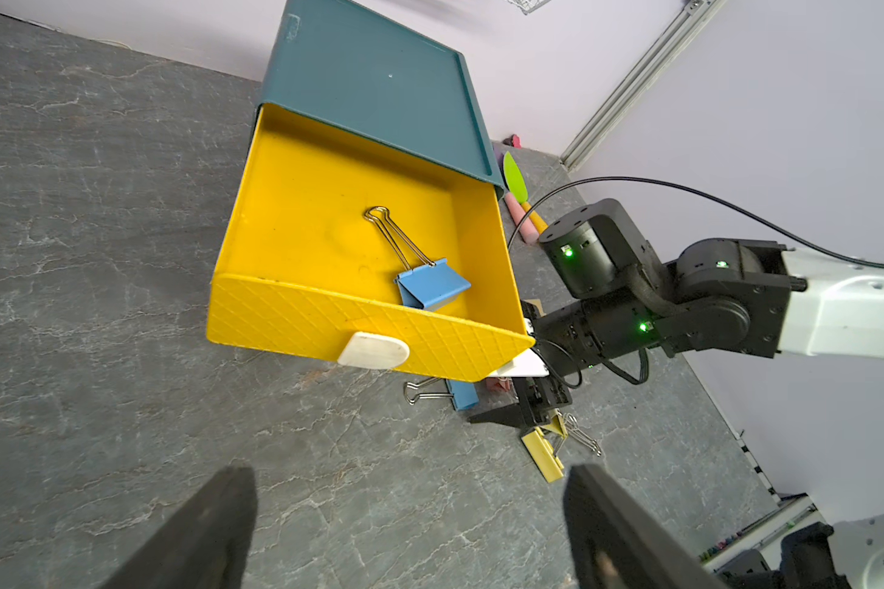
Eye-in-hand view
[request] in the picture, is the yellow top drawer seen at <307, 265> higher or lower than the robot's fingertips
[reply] Higher.
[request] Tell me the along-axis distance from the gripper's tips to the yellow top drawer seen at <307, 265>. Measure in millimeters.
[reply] ~176 millimeters.
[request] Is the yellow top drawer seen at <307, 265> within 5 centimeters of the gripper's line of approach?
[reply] No.
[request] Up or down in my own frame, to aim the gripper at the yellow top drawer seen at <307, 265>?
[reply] Down.
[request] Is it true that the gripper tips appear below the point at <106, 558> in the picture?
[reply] No.
